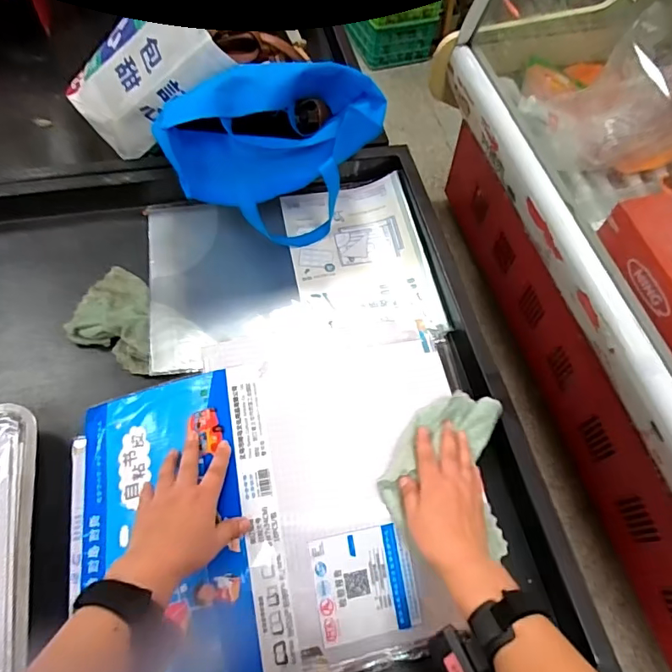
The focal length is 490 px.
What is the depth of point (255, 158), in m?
0.626
